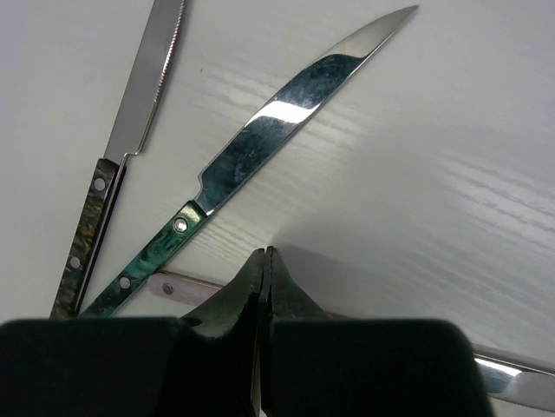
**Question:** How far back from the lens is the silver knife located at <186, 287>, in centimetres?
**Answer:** Roughly 16.4 centimetres.

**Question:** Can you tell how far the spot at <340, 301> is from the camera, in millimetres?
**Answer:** Depth: 149 millimetres.

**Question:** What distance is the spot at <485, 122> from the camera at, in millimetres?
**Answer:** Maybe 123 millimetres.

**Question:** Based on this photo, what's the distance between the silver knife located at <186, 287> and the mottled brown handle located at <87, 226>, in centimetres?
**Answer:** roughly 6.0 centimetres

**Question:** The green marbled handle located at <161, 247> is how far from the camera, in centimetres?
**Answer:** Around 16.2 centimetres.

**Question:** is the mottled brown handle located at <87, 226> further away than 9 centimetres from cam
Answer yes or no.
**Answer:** Yes.

